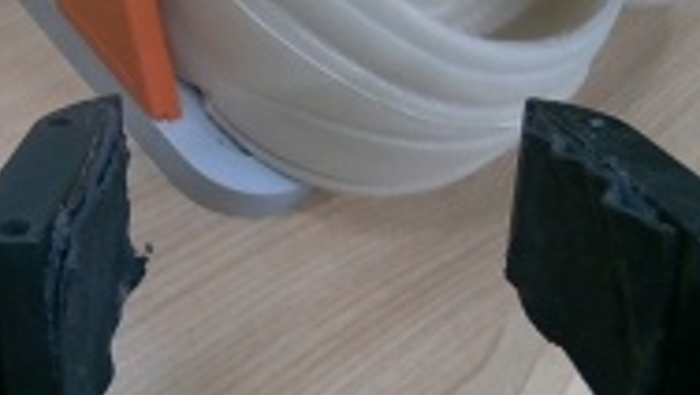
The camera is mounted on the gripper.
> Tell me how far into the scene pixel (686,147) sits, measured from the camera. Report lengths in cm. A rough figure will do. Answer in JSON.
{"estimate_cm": 25}
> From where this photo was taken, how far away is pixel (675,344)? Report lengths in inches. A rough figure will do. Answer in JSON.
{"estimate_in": 3}
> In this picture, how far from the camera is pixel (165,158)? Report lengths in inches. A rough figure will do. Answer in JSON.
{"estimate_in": 7}
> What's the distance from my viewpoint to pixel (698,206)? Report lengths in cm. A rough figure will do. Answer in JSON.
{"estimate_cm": 8}
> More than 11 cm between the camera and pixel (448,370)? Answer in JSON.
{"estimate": true}
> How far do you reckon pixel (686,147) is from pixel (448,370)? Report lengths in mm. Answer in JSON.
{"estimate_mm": 112}
